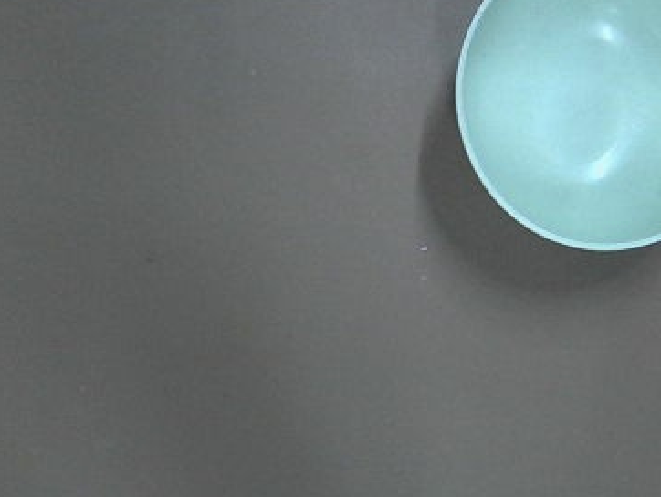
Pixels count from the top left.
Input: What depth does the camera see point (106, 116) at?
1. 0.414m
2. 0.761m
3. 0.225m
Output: 1
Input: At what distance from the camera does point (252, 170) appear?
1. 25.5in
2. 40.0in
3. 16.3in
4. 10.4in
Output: 3
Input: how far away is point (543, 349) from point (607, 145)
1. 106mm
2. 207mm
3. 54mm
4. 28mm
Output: 1
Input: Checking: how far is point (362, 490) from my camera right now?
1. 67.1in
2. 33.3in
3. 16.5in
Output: 3
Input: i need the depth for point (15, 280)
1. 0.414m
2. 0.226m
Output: 1
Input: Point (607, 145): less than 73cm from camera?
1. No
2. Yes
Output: 2
